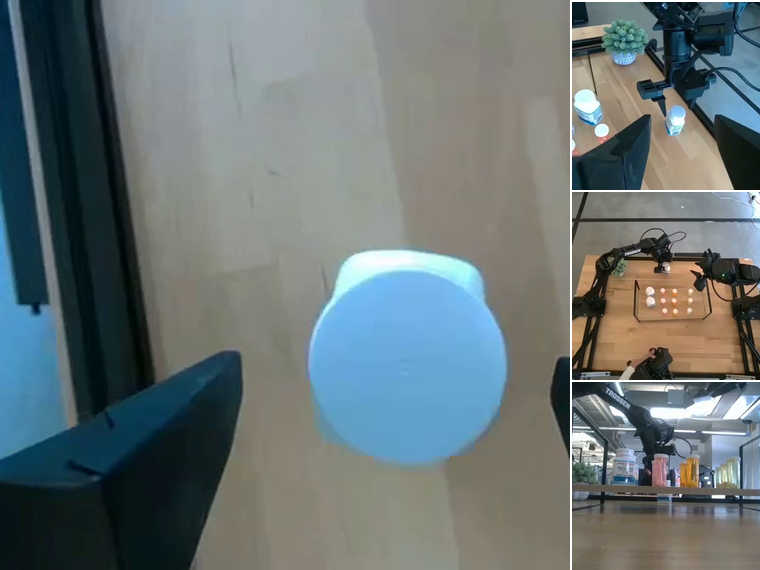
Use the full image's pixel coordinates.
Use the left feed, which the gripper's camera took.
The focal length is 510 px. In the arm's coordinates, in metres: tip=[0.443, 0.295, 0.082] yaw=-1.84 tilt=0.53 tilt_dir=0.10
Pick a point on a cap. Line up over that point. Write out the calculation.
Cap: pixel (407, 356)
Going straight down, the gripper lands at: (400, 379)
Offset right in the picture ≈ 0.003 m
Offset up in the picture ≈ 0.005 m
Picture right, in the arm's axes = (cos(yaw), sin(yaw)) = (cos(-1.84), sin(-1.84)) = (-0.266, -0.964)
Picture up, in the arm's axes = (-sin(yaw), cos(yaw)) = (0.964, -0.266)
Move = offset right × picture right + offset up × picture up = 0.003 × (-0.266, -0.964) + 0.005 × (0.964, -0.266) = (0.004, -0.004) m
Target = tip + move = (0.443, 0.295) + (0.004, -0.004) = (0.447, 0.291) m
Length of the move = √(0.004² + (-0.004)²) = 0.006 m
Lined up before the move (within 0.02 m)? 0.006 < 0.02, so yes
